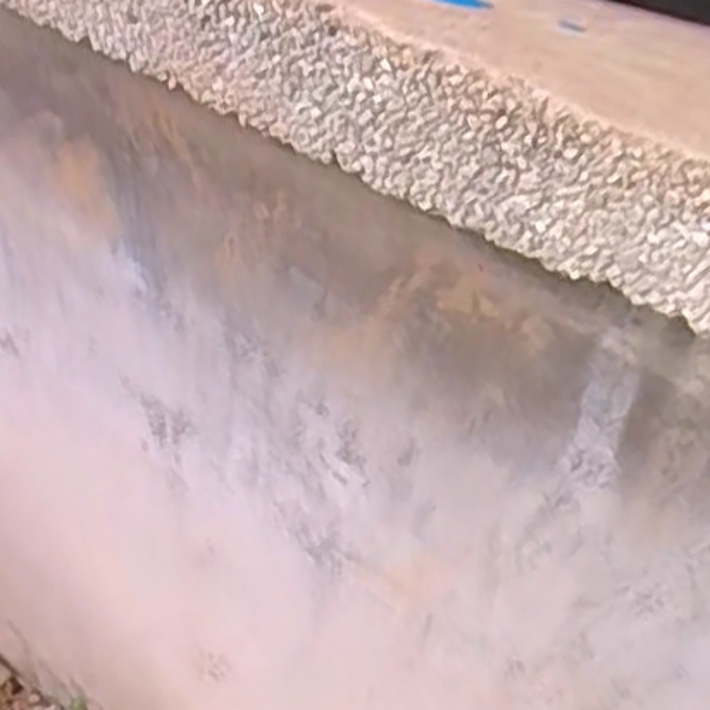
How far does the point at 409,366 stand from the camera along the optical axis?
0.568m

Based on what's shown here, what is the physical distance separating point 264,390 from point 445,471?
14.3 centimetres

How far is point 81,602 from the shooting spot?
1.070 meters

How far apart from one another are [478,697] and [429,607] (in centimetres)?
6.5

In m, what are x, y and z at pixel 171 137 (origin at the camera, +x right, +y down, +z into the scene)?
(-0.105, -0.125, 0.595)

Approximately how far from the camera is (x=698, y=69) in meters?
0.380

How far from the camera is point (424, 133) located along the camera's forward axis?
40.9 cm

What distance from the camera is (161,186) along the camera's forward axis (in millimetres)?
619

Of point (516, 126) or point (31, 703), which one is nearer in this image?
point (516, 126)

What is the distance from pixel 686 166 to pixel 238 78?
0.207m

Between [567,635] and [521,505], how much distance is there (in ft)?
0.275

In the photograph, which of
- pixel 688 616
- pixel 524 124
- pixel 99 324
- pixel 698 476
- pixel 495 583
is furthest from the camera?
pixel 99 324

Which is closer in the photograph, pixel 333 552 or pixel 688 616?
pixel 688 616

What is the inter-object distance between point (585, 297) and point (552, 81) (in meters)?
0.121

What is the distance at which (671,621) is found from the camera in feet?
1.764

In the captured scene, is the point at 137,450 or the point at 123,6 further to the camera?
the point at 137,450

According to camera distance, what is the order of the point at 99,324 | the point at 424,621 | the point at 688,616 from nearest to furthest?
the point at 688,616 → the point at 424,621 → the point at 99,324

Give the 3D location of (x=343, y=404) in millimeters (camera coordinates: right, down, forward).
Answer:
(-7, 28, 618)

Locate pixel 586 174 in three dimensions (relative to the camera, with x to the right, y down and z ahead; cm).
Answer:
(8.3, -6.4, 37.2)

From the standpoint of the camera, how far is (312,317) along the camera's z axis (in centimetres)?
60.2

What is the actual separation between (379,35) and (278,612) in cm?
52.4

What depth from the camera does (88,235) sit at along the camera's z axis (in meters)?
0.706

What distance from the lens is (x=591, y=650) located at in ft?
1.926
